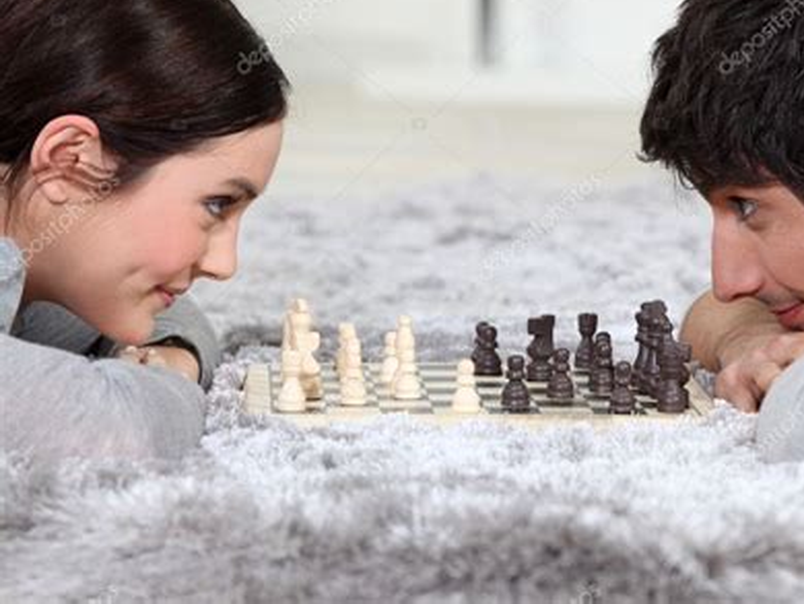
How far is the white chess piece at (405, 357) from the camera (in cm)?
168.3
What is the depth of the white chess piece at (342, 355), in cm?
172.1
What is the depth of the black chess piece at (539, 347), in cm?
171.3
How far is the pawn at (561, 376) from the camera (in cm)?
164.7
